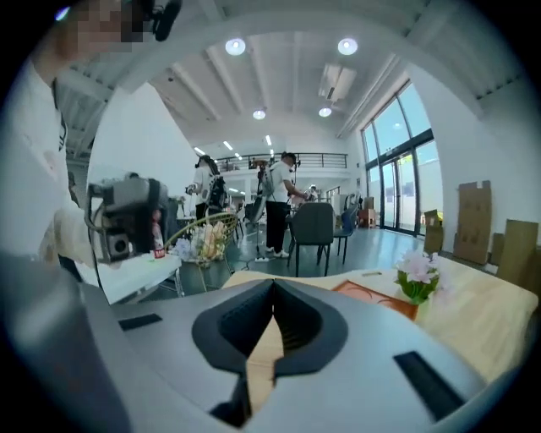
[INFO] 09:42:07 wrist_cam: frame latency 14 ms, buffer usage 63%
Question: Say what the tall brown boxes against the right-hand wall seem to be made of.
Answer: They seem to be made of cardboard.

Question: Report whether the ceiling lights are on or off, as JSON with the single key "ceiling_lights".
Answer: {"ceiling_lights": "on"}

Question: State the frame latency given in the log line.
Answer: 14 ms

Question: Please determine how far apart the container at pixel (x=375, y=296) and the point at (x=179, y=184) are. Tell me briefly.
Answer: About 4.11 metres apart.

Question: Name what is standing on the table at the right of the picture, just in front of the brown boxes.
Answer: It is a small bunch of pale pink or purple flowers with green leaves.

